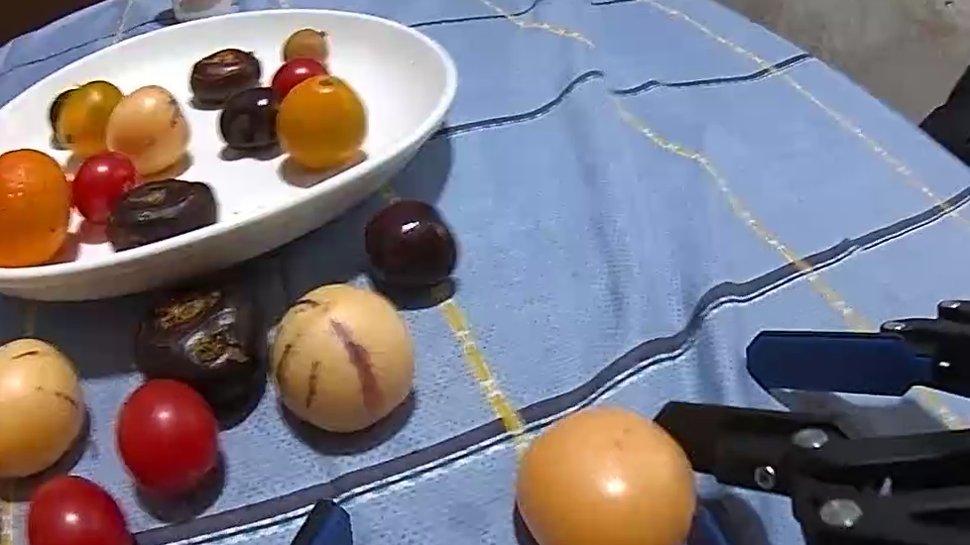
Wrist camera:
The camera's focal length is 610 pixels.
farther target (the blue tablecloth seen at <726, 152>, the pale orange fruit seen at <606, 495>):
the blue tablecloth
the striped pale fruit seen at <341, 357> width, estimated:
3.8 centimeters
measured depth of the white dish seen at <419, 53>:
27.5 centimeters
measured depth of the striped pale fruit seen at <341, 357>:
14.3 centimeters
